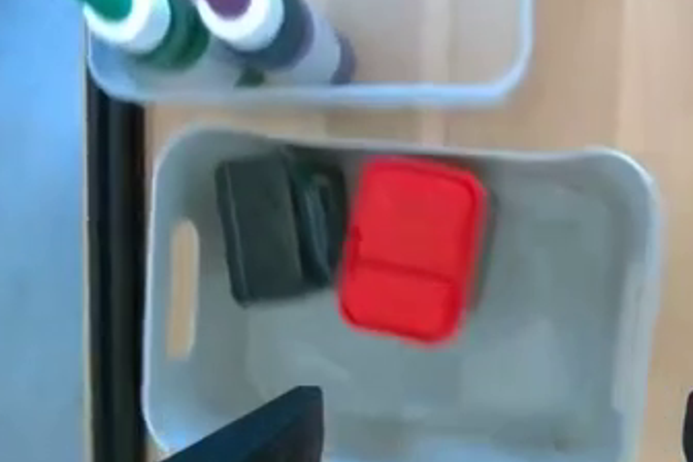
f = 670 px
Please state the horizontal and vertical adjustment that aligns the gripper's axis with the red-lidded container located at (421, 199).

left: 0.7 inches; up: 0.3 inches

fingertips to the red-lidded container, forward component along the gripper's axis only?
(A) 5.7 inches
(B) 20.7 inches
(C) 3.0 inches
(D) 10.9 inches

A

